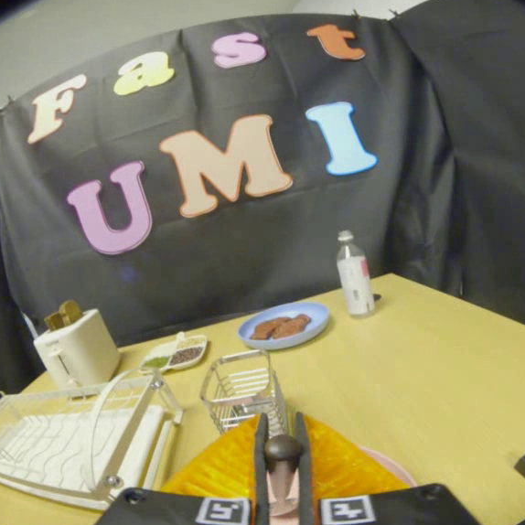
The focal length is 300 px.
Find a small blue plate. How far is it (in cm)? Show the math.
Pixel: (288, 310)
Edges: (240, 337), (329, 315)
Apparent span = √((329 - 240)² + (337 - 315)²) = 92 px
Real span ≈ 21.1 cm
Depth = focal length × real span / apparent span = 300 × 21.1 / 92 = 68.8 cm
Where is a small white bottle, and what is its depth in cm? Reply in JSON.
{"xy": [348, 260], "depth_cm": 60.2}
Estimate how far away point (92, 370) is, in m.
0.553
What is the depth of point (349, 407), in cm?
37.9
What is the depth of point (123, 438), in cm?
25.8
